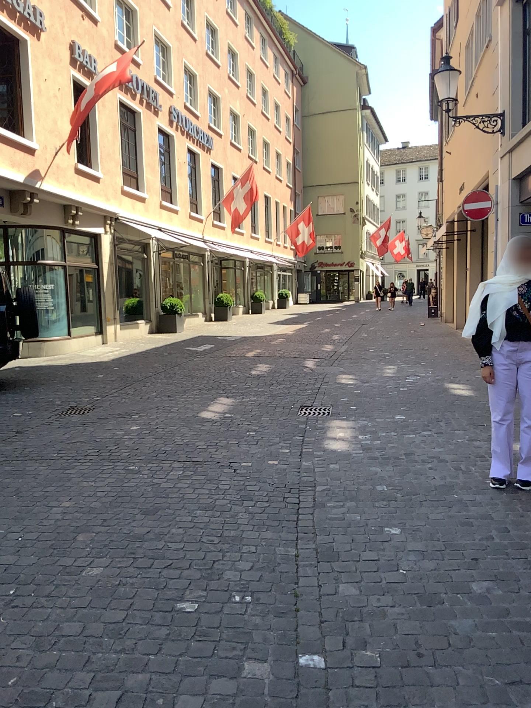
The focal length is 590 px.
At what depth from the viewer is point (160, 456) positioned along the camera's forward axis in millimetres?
4859

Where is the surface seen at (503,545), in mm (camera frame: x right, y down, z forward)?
(1237, 1008, 3084)

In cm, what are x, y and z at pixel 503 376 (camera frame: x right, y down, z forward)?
(153, 16, 381)

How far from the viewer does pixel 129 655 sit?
7.18 feet

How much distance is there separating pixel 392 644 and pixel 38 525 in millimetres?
2166

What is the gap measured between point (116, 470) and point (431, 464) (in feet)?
7.84

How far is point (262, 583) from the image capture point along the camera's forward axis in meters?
2.75

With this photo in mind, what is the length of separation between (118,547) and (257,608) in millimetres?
943

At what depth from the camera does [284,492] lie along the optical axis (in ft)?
13.1

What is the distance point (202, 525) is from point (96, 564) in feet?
2.24

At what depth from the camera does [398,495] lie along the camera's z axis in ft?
12.7

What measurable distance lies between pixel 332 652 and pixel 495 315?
2445mm

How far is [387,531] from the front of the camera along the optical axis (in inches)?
131

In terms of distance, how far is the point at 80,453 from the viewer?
4969mm

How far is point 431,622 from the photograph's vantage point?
2.39m

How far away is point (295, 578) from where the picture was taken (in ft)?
9.20

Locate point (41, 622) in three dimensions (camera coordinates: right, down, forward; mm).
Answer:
(-917, 1101, 2404)
